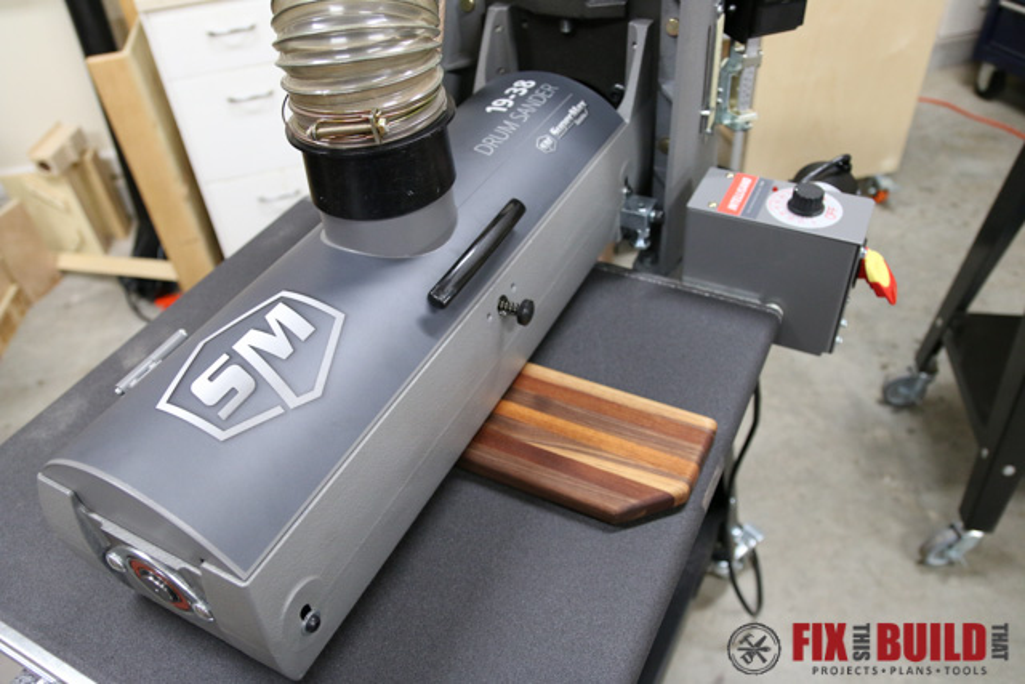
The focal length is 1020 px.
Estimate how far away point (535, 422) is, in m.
0.850
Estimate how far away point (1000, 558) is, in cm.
131.5
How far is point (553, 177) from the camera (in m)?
0.873
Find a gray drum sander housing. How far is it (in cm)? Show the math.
Pixel: (341, 390)
Opposite edges: (125, 625), (620, 116)
Span in the image = √((620 - 125)² + (625 - 116)²) = 710 px
Actual span ≈ 49.4 cm
Distance from the camera = focal length × actual span / span in the image = 1020 × 49.4 / 710 = 71.0 cm
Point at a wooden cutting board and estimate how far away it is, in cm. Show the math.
Pixel: (590, 447)
Opposite edges: (481, 428), (699, 463)
Span in the image = √((699 - 481)² + (463 - 428)²) = 221 px
Actual span ≈ 17.9 cm
Distance from the camera = focal length × actual span / span in the image = 1020 × 17.9 / 221 = 82.6 cm
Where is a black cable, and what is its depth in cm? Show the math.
Pixel: (732, 503)
Opposite edges: (747, 612), (756, 385)
Span in the image = √((756 - 747)² + (612 - 385)²) = 227 px
Actual span ≈ 24.7 cm
Distance from the camera = focal length × actual span / span in the image = 1020 × 24.7 / 227 = 111.0 cm
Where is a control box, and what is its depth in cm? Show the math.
Pixel: (779, 249)
Opposite edges: (691, 197), (849, 292)
Span in the image = √((849 - 691)² + (292 - 197)²) = 184 px
Actual span ≈ 16.5 cm
Distance from the camera = focal length × actual span / span in the image = 1020 × 16.5 / 184 = 91.5 cm
